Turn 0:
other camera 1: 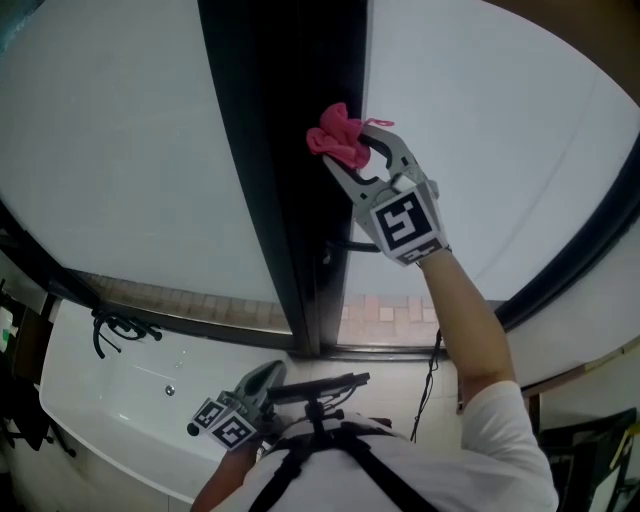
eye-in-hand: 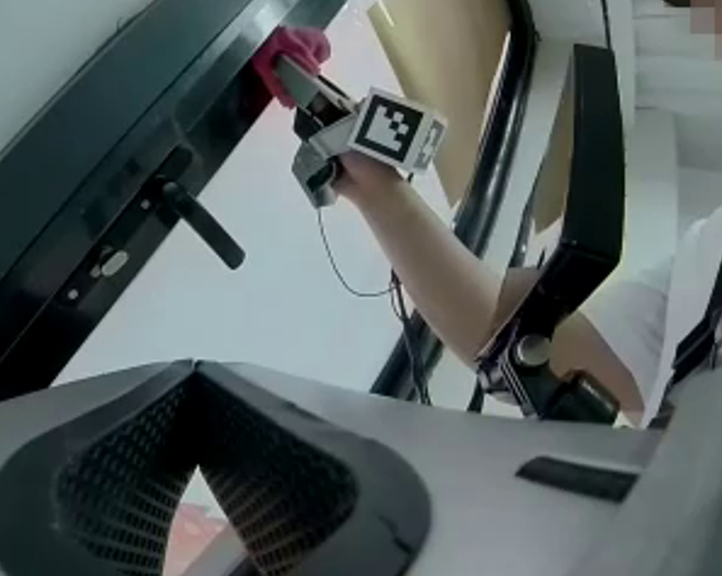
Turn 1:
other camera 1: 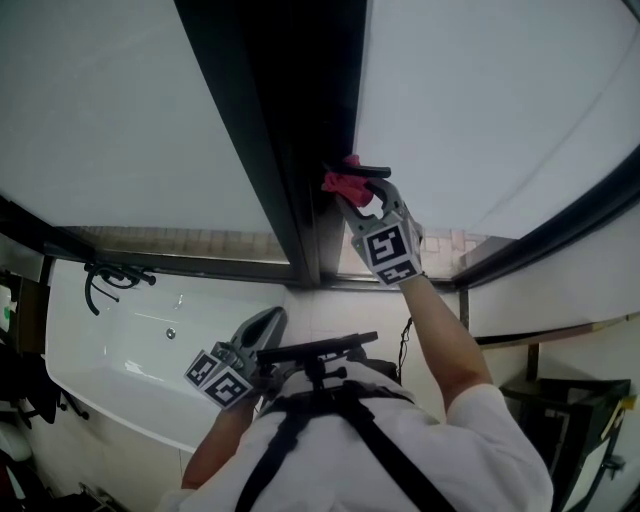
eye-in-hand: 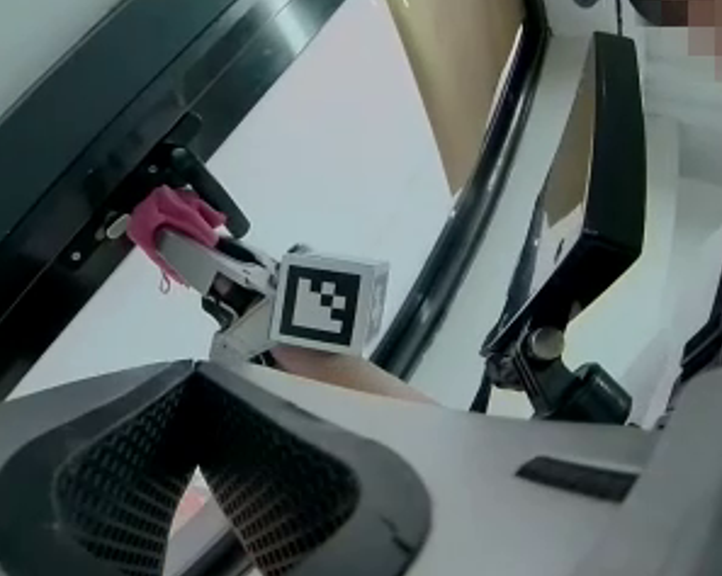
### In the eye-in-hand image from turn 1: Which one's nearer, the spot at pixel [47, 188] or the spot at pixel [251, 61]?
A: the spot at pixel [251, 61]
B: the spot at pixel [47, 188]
B: the spot at pixel [47, 188]

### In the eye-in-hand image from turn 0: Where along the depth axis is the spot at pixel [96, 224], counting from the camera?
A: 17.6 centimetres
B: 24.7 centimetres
B: 24.7 centimetres

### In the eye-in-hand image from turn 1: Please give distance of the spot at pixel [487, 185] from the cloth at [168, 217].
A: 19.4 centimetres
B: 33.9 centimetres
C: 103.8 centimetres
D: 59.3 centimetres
C: 103.8 centimetres

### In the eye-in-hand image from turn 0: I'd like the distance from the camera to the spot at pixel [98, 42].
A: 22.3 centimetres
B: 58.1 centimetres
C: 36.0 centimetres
A: 22.3 centimetres

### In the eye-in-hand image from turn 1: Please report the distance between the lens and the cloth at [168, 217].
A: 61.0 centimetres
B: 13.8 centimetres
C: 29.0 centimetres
C: 29.0 centimetres

